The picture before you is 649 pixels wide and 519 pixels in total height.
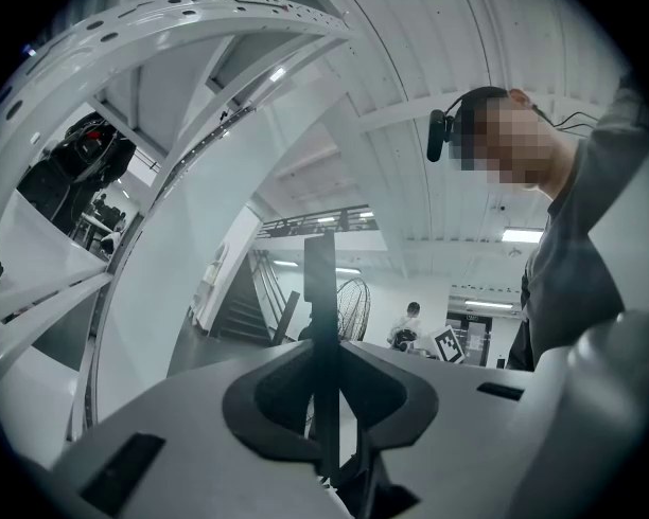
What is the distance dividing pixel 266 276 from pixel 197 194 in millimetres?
4105

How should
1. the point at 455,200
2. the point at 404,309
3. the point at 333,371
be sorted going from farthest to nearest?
the point at 404,309 > the point at 455,200 > the point at 333,371

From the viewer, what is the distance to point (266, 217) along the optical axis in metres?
5.15

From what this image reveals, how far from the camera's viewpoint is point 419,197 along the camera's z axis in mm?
1807

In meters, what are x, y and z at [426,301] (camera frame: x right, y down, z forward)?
(2.147, 0.880, 2.985)

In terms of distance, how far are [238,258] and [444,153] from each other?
3.06 m

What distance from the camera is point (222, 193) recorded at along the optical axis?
0.45 meters

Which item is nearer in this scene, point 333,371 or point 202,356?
point 333,371

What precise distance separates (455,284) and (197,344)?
5.23m

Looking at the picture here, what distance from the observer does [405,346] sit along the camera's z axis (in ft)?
0.86

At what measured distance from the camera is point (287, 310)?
3319 mm

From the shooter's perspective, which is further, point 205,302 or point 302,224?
point 302,224

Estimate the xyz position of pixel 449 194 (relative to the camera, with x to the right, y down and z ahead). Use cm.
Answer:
(149.3, -78.4, 156.7)

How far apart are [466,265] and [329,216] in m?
3.40

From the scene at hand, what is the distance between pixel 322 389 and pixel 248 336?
3.30 meters

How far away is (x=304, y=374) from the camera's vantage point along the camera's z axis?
0.08m

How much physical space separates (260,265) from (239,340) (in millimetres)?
2399

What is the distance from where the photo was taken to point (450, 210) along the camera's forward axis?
174.9 cm

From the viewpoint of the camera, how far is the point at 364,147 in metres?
1.33

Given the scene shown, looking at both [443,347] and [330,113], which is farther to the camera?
[330,113]

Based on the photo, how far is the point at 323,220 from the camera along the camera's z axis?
4306 mm

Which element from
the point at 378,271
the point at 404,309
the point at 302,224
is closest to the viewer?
the point at 404,309

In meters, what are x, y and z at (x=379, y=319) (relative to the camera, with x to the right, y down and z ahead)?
(1.173, 1.290, 3.232)
